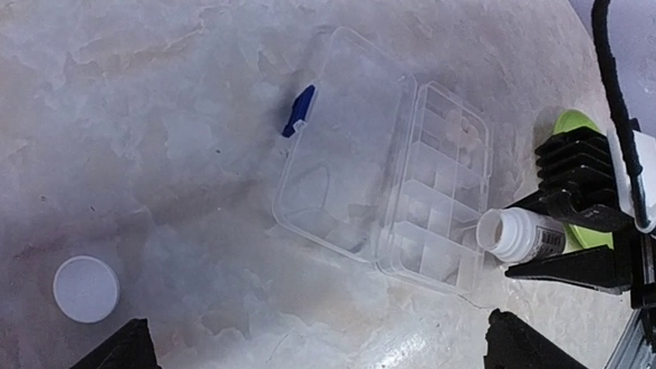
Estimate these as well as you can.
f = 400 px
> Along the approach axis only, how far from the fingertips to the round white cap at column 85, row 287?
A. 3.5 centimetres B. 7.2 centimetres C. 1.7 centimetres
A. 3.5 centimetres
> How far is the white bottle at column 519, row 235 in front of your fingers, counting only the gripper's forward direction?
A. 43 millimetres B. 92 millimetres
B. 92 millimetres
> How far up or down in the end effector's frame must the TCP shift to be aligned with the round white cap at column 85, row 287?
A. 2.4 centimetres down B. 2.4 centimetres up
A. 2.4 centimetres down
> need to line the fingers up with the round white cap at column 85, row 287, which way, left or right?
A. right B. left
B. left
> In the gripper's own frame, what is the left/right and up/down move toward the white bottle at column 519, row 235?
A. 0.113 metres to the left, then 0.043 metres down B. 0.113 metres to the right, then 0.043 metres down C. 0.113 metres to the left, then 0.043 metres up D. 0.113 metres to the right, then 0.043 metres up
B. 0.113 metres to the right, then 0.043 metres down
